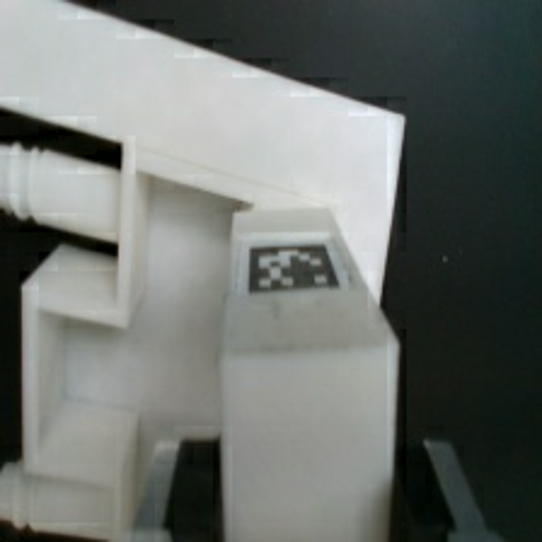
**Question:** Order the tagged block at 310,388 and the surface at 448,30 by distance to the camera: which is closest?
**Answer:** the tagged block at 310,388

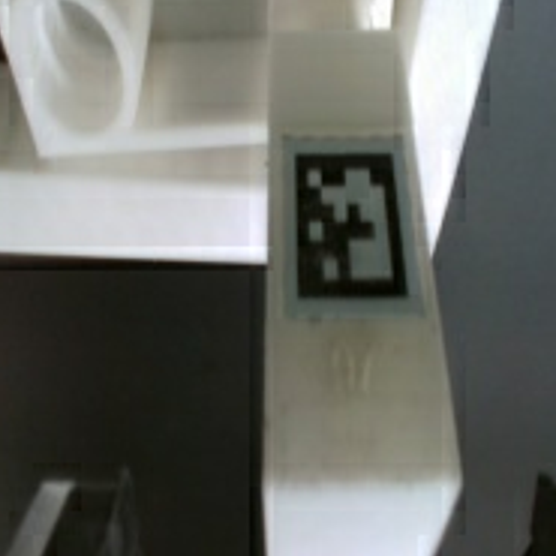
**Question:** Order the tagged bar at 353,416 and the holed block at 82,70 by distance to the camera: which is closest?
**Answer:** the tagged bar

